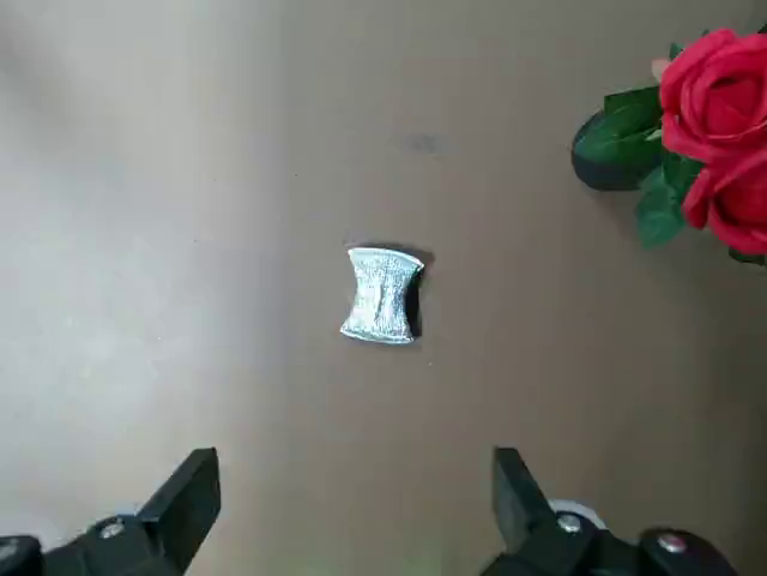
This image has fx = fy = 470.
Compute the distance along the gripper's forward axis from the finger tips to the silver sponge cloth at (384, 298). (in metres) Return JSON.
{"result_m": 0.435}
